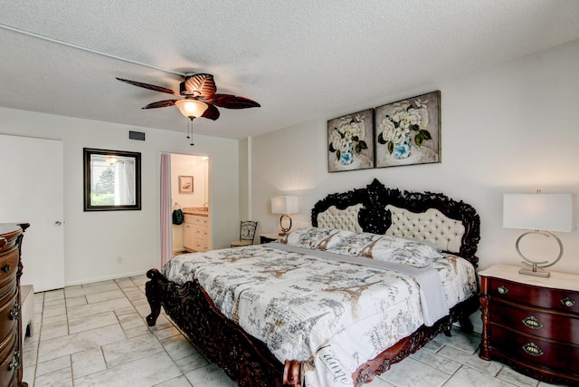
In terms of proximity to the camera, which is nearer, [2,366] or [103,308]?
[2,366]

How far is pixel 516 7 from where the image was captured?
6.14 ft

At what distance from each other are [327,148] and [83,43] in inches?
116

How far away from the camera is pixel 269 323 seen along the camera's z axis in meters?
1.67

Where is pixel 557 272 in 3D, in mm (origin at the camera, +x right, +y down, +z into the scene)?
(2141, 628, 2363)

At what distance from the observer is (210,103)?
9.53 ft

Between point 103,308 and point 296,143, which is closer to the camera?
point 103,308

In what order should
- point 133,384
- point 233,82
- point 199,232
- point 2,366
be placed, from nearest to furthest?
point 2,366
point 133,384
point 233,82
point 199,232

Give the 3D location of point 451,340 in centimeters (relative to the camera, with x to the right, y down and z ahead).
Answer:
(147, 133, 268)

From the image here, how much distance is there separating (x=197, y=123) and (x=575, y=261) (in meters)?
4.74

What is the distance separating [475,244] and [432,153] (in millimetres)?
984

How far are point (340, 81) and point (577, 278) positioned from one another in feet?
8.30

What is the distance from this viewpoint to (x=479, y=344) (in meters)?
2.57

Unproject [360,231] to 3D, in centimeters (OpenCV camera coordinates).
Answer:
(88, 47, 369)

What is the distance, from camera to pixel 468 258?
281 centimetres

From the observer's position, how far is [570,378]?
196cm

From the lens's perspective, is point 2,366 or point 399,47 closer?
point 2,366

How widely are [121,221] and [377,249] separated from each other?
13.3ft

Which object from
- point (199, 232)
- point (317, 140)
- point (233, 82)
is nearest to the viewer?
point (233, 82)

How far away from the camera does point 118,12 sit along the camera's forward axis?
6.14 feet

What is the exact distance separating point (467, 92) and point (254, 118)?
2732mm

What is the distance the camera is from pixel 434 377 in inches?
83.9

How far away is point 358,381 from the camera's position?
1.67m
